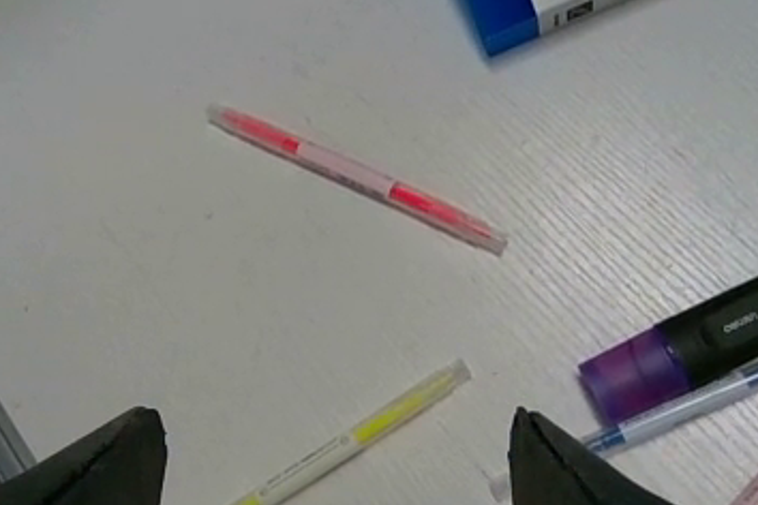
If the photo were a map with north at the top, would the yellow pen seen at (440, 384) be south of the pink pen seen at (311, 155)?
Yes.
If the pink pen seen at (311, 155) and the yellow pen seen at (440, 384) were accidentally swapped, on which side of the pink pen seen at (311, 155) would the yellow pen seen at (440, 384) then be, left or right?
Left.
